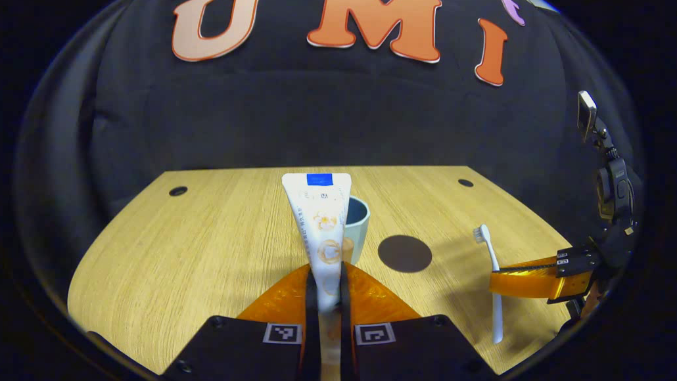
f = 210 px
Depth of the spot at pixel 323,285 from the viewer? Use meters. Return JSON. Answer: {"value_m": 0.106}
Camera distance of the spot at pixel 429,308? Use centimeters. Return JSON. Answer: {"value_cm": 23.2}
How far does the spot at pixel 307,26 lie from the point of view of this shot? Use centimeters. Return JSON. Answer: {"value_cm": 35.6}
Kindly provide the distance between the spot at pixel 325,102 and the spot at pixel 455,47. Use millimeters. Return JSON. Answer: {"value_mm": 451}
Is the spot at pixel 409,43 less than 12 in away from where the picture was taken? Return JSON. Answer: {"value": false}
